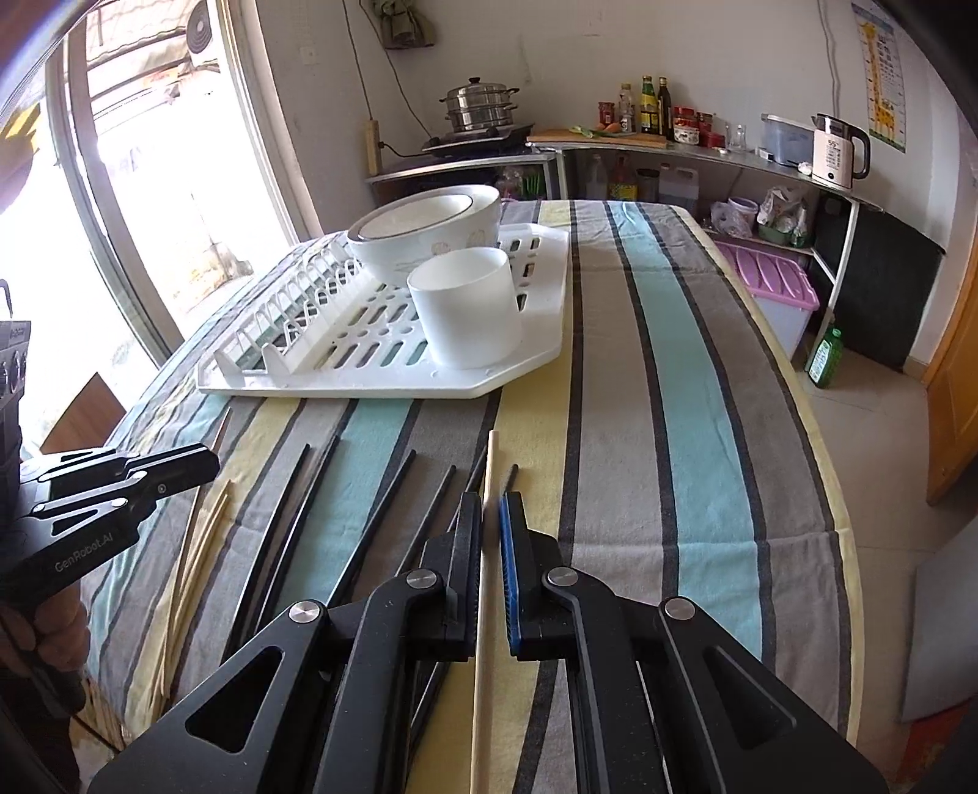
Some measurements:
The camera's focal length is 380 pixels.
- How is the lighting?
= Bright daylight comes in from the left, leaving the view outside overexposed.
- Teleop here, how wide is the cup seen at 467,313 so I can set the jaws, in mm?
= 62
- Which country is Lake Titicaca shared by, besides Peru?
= Bolivia
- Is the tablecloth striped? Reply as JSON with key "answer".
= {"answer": "yes"}
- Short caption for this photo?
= Gripper holding a chopstick over a striped tablecloth
